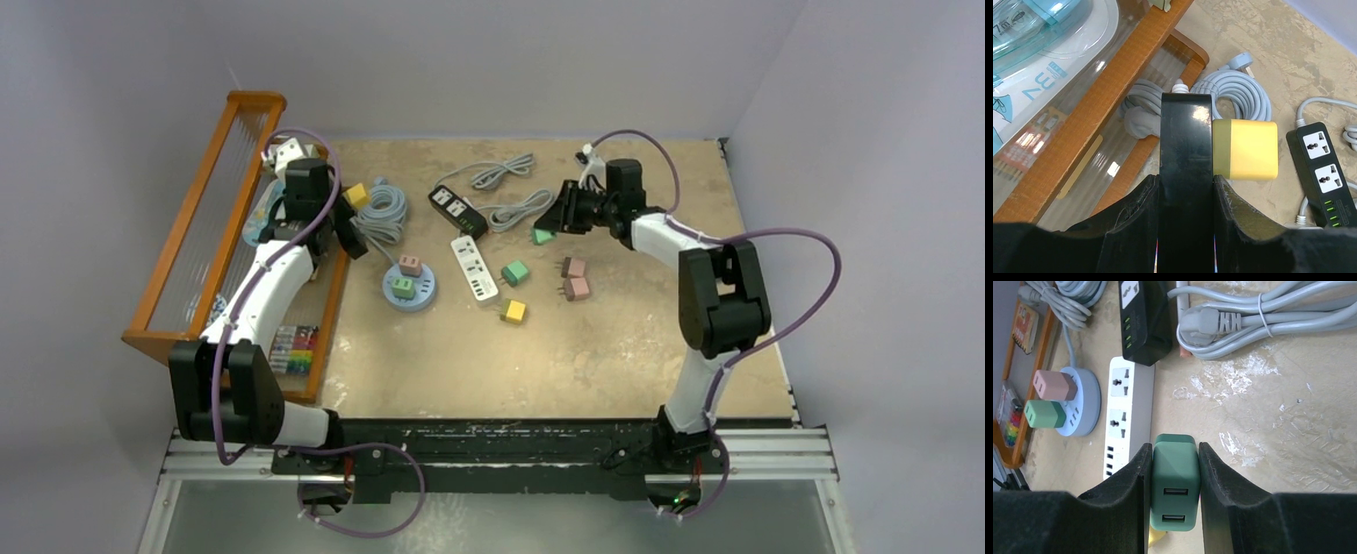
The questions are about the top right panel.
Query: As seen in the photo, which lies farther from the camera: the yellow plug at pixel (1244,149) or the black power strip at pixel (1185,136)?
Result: yellow plug
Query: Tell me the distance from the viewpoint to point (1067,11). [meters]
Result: 0.153
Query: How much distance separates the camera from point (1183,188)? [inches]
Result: 5.1
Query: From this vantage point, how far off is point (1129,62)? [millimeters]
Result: 167
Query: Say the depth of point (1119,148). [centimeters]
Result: 31.1
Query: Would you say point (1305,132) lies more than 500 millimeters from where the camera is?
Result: nope
